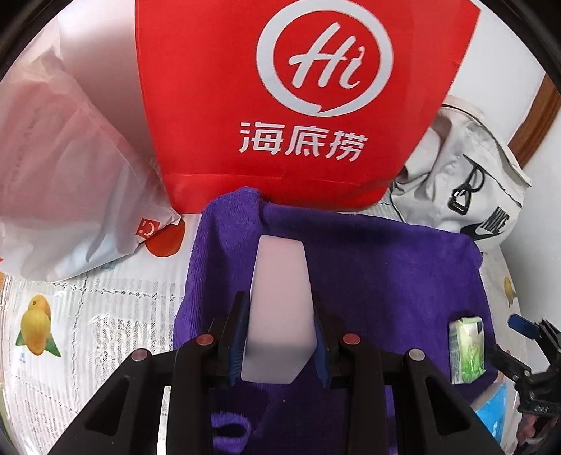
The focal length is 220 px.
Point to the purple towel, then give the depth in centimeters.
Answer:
[371,272], 20.3 centimeters

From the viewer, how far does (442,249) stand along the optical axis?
22.4 cm

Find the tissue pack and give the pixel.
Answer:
[466,350]

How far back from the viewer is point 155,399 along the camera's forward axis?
4.8 centimetres

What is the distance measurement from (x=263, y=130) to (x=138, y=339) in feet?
0.60

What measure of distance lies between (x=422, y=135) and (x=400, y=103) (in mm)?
48

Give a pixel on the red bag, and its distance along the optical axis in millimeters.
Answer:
(302, 100), 124 millimeters

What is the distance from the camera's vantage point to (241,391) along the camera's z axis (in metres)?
0.12

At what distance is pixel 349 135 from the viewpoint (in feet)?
0.49

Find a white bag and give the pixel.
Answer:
[65, 172]

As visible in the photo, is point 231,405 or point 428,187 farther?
point 428,187

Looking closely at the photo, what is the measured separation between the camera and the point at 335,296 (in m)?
0.18

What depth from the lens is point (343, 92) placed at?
0.12 meters

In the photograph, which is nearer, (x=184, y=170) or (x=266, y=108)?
(x=266, y=108)

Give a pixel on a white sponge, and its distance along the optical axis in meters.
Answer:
[279, 298], 0.103 meters

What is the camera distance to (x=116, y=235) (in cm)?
14.3

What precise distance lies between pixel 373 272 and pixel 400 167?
109 mm

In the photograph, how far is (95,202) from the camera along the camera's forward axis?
116 millimetres

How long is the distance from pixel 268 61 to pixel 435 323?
0.28 metres

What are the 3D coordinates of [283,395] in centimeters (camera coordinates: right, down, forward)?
(0.3, 12.3, 12.8)

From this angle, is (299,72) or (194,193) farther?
(194,193)

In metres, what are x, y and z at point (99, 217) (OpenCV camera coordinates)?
(-0.134, -0.010, 0.123)
